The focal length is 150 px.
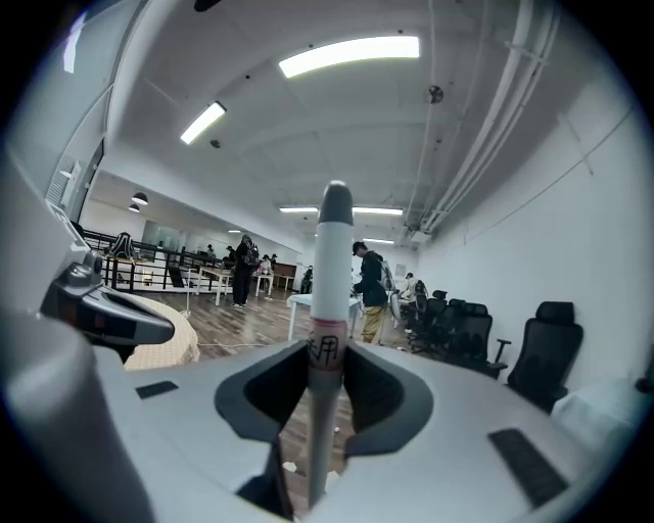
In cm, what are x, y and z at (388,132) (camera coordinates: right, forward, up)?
(105.0, 208.9, 229.1)

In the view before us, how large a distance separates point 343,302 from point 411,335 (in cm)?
399.5

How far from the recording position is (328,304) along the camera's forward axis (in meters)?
0.094

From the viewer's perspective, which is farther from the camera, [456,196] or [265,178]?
[265,178]

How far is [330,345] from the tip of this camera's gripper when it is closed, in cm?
1.8

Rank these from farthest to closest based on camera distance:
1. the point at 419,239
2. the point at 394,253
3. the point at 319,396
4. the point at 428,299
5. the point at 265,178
the point at 394,253
the point at 419,239
the point at 265,178
the point at 428,299
the point at 319,396

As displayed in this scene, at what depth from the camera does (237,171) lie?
12.005 ft

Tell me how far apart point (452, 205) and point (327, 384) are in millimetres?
3449

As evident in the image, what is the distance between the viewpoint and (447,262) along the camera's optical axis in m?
3.158

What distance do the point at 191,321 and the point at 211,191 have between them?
3.164 metres

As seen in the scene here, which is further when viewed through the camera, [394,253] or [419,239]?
[394,253]

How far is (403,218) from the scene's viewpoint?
468.2 centimetres

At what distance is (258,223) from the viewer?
15.822 ft

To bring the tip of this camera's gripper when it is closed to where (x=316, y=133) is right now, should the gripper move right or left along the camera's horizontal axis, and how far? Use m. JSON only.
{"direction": "left", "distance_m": 0.217}

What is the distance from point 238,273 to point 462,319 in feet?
13.515

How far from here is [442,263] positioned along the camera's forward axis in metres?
3.372

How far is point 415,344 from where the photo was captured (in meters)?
2.596

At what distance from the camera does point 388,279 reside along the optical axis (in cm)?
194.6

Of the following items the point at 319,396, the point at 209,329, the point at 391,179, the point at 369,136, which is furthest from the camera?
the point at 391,179

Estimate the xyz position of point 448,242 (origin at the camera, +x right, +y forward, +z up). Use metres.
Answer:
(2.923, 3.200, 0.536)

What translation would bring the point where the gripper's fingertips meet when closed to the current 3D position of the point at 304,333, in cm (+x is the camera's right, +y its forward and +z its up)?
(-43.1, 255.2, -120.3)

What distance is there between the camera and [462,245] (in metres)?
2.494

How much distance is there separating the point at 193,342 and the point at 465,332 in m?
2.374

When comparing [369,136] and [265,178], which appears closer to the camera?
[369,136]

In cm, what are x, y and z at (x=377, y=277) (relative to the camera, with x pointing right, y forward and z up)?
(63.1, 191.7, -16.4)

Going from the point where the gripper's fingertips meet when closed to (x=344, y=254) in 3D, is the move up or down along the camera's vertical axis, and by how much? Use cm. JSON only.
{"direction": "up", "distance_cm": 5.9}

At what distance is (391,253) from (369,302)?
4330 millimetres
